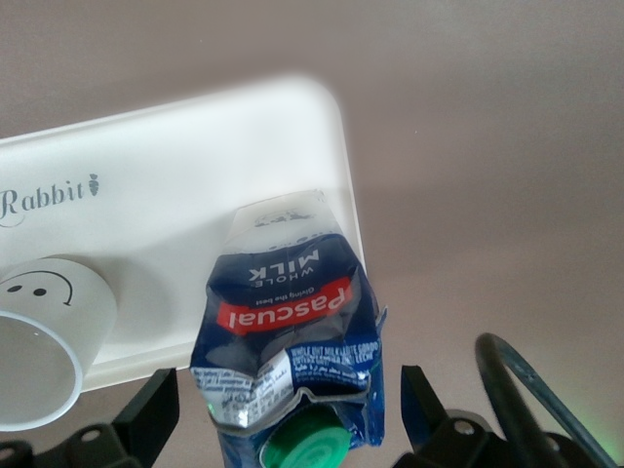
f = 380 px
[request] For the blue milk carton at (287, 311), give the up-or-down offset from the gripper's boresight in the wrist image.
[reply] 1.2 inches up.
